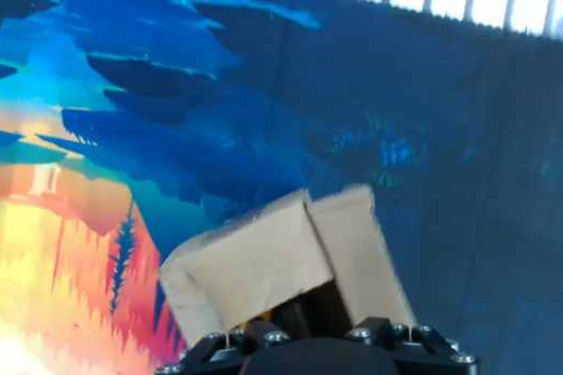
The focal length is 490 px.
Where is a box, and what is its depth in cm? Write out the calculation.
Location: (303, 249)
Edge pixels: (163, 287), (387, 253)
Apparent size = sqrt((387 - 163)^2 + (287 - 253)^2) = 227 px
Physical size ≈ 14.8 cm
Depth = focal length * physical size / apparent size = 490 * 14.8 / 227 = 31.9 cm
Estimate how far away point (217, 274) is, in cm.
32.1
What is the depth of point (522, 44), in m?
0.473
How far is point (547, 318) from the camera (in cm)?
49.9
